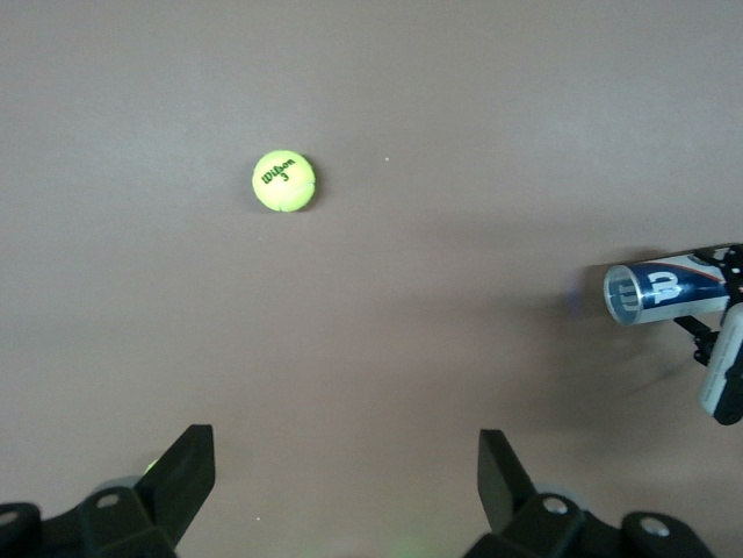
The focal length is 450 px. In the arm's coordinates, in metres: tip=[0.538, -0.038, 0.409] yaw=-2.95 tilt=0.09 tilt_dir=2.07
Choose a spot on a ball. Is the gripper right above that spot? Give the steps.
Ball: pixel (285, 181)
Going straight down, the gripper lands at: (358, 275)
Error right in the image ≈ -0.076 m
Error up in the image ≈ 0.114 m
Image right, in the arm's axes = (cos(yaw), sin(yaw)) = (cos(-2.95), sin(-2.95)) = (-0.982, -0.190)
Image up, in the arm's axes = (-sin(yaw), cos(yaw)) = (0.190, -0.982)
Move = error right · image right + error up · image up = -0.076 · (-0.982, -0.190) + 0.114 · (0.190, -0.982) = (0.096, -0.098) m
Goal = tip + move = (0.538, -0.038) + (0.096, -0.098) = (0.634, -0.136) m
Length of the move = √(0.096² + (-0.098)²) = 0.137 m
Lined up (within 0.02 m)? 0.137 ≥ 0.02, so no
